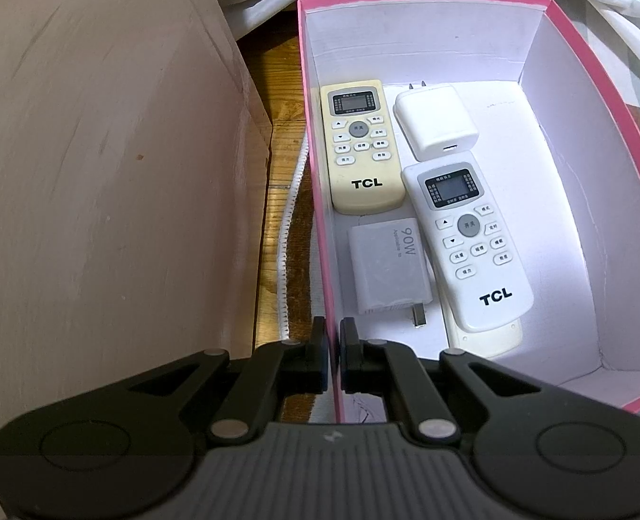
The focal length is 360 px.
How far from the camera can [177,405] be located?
0.067 m

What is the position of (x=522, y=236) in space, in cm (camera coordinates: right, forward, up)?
(15.1, 23.3, 1.6)

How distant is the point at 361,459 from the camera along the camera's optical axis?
5.4 cm

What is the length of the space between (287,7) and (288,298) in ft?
0.863

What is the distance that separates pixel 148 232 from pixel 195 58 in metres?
0.093

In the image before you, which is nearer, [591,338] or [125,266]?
[125,266]

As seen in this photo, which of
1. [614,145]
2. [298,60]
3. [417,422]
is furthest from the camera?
[298,60]

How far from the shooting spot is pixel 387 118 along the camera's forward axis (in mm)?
260

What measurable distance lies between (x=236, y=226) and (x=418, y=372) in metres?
0.163

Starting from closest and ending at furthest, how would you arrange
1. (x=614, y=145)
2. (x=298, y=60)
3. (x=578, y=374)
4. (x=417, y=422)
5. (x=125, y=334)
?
(x=417, y=422), (x=125, y=334), (x=614, y=145), (x=578, y=374), (x=298, y=60)

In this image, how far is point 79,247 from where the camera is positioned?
89mm

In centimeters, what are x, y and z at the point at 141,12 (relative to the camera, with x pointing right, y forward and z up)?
(-7.1, 10.0, 9.6)

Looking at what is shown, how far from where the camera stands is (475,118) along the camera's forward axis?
26.1cm

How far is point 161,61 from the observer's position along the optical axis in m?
0.122

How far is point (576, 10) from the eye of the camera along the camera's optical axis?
0.236 m

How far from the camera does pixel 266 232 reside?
0.869 ft

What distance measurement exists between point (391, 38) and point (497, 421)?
0.873 ft

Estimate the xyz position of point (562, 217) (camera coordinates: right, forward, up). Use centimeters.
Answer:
(19.4, 23.3, 3.3)

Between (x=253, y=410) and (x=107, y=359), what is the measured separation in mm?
67

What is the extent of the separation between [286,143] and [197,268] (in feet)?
0.516

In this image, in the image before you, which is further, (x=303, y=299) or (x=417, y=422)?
(x=303, y=299)

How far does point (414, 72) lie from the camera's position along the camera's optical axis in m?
0.265

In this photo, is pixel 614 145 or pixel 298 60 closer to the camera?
pixel 614 145
